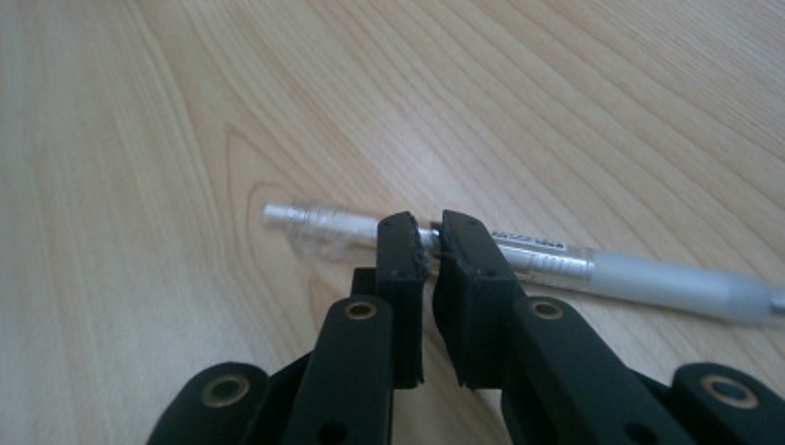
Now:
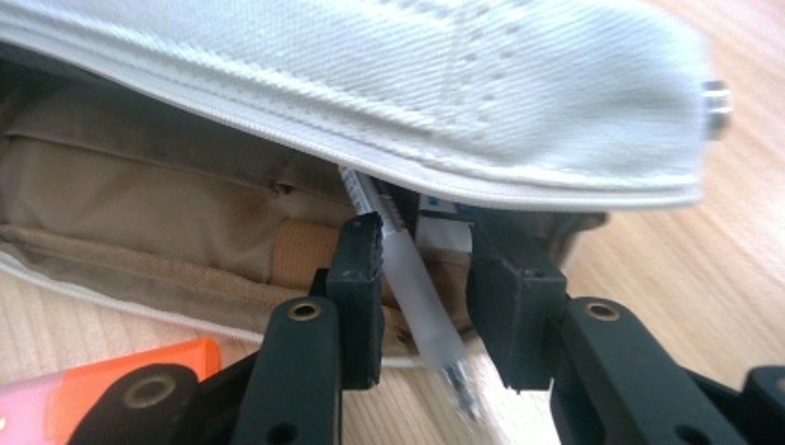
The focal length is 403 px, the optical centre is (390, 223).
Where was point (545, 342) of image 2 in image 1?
on the gripper
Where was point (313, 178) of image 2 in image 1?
out of view
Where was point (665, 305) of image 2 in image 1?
out of view
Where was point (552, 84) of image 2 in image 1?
out of view
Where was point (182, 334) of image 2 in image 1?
out of view
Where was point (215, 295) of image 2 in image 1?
out of view
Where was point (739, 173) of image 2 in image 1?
out of view
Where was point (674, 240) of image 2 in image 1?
out of view
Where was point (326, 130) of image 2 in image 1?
out of view
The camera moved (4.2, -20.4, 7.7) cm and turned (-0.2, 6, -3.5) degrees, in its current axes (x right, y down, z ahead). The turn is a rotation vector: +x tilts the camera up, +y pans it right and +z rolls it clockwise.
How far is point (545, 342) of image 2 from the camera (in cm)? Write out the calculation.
In image 1: it moves with the camera, so can't triangulate
Depth ≈ 7.5 cm
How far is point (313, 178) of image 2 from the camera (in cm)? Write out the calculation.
In image 1: out of view, so can't triangulate
Depth ≈ 13.9 cm
